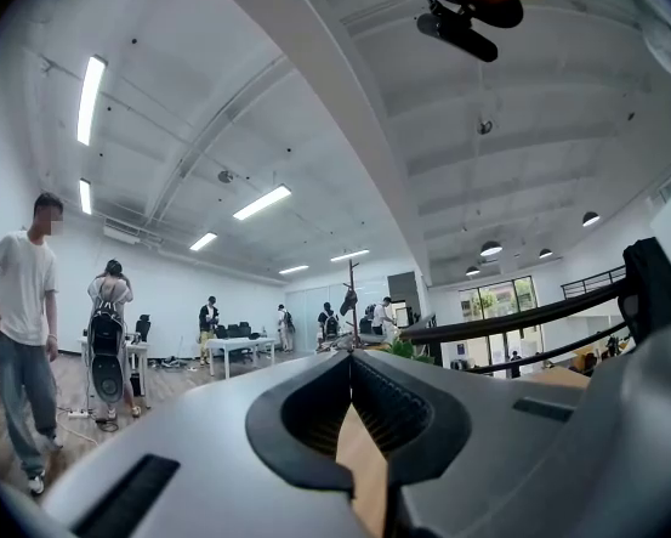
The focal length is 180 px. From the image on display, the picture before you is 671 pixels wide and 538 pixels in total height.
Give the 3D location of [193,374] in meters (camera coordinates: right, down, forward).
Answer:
(-2.884, 2.142, 2.961)

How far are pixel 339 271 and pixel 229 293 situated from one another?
3.435 m

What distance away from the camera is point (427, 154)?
2464mm

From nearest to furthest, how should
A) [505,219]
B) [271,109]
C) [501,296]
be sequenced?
[271,109]
[505,219]
[501,296]

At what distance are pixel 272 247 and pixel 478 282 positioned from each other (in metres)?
7.163

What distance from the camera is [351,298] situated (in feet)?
5.426

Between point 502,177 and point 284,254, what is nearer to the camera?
point 502,177

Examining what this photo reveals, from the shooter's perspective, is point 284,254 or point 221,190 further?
point 284,254

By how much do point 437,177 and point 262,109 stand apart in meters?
3.096

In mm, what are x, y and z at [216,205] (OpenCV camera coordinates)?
(-2457, -1267, 3325)

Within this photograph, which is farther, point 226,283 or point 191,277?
point 226,283

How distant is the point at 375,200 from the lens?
3.626m

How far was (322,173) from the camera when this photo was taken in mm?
2831

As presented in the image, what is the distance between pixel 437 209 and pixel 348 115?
12.530ft

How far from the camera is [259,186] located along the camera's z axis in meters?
2.996

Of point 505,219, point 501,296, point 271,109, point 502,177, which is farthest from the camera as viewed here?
point 501,296

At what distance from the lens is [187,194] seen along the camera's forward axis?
111.87 inches

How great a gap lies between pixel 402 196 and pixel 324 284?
4633 mm

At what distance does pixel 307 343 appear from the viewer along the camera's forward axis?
5674 mm

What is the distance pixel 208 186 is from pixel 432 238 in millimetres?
5483

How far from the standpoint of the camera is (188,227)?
3858mm

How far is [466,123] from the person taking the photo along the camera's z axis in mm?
1790

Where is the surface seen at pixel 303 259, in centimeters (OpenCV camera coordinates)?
(-110.6, -33.8, 637.7)
